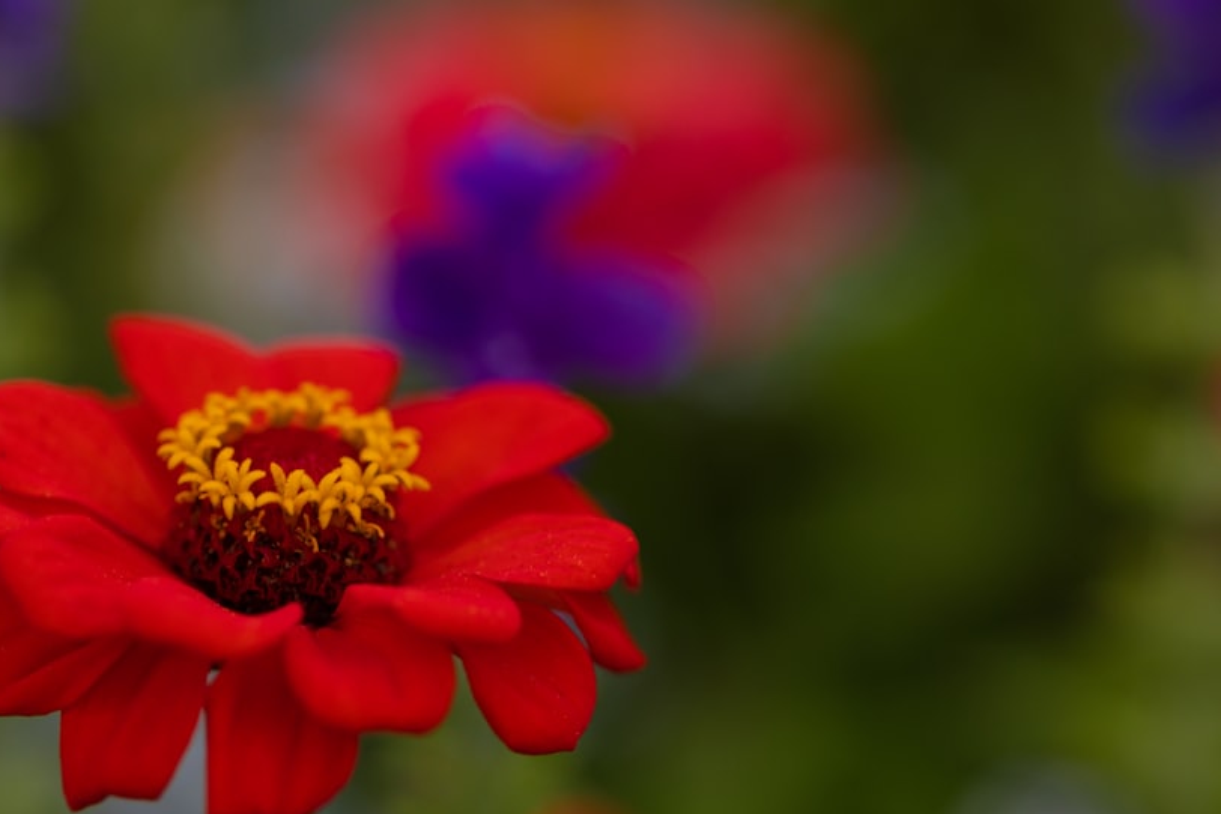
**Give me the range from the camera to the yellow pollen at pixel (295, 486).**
245 mm

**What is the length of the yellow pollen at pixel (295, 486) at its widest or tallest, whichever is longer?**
23 mm

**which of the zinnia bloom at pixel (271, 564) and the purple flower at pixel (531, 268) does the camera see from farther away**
the purple flower

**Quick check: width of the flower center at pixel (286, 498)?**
21 mm

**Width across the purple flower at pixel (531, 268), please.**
30 mm

